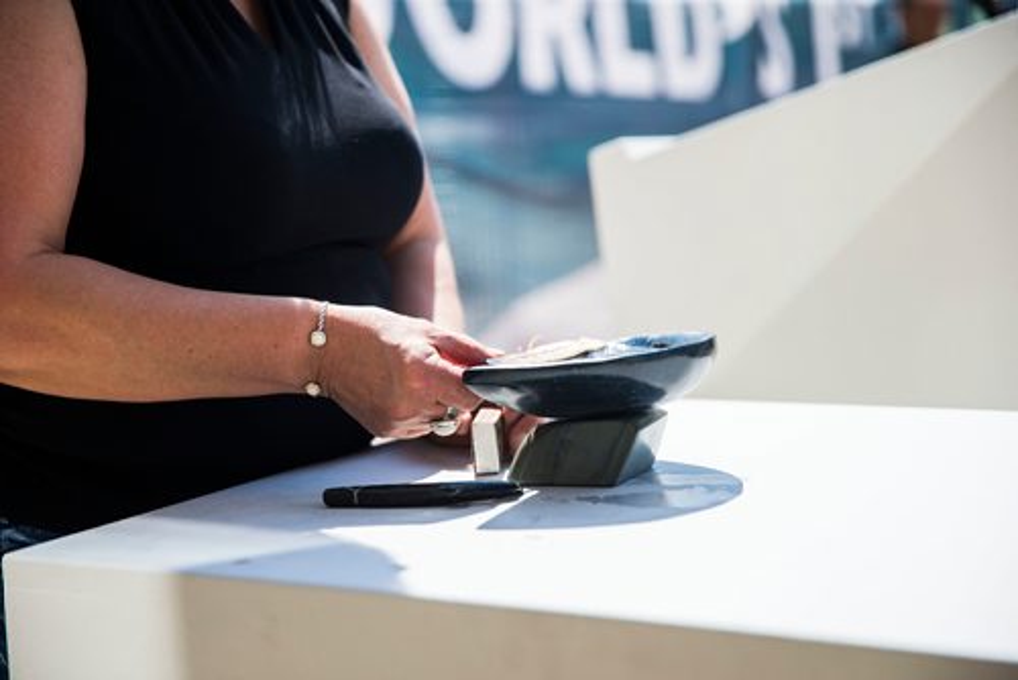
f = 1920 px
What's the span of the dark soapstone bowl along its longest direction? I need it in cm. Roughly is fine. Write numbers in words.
Sixteen centimetres.

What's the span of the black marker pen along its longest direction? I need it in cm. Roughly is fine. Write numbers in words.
Thirteen centimetres.

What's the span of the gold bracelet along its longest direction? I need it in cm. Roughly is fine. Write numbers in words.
Six centimetres.

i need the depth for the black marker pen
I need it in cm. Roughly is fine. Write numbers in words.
One hundred twenty-eight centimetres.

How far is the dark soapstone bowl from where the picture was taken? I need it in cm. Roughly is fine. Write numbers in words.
One hundred twenty-eight centimetres.

